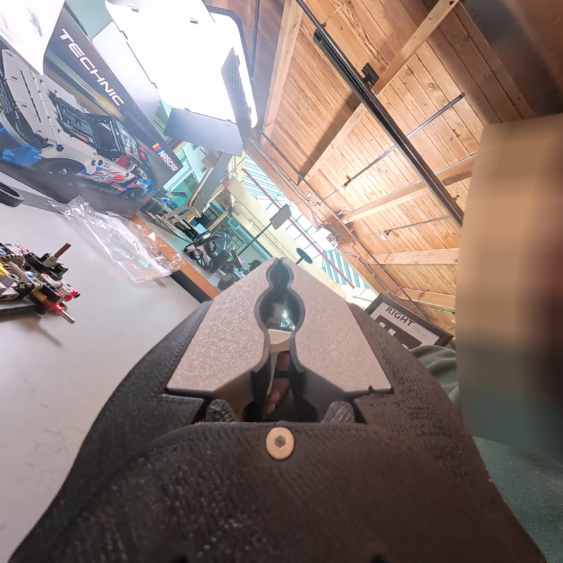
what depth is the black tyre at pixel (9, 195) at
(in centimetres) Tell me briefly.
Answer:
Roughly 33.1 cm from the viewpoint.
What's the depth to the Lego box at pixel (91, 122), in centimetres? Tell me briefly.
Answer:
Maybe 44.8 cm.
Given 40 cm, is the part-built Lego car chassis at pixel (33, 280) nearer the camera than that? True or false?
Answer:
true
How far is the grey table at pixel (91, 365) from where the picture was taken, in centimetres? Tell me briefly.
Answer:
22.5 cm from the camera.
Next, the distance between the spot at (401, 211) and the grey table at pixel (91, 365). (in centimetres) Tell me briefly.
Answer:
roughly 450.3 cm
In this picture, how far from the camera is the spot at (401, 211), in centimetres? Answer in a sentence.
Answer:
It's roughly 395.8 cm from the lens.
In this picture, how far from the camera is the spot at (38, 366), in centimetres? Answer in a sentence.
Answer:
That's 18.5 cm.
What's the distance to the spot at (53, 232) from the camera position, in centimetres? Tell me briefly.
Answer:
37.6 cm from the camera.
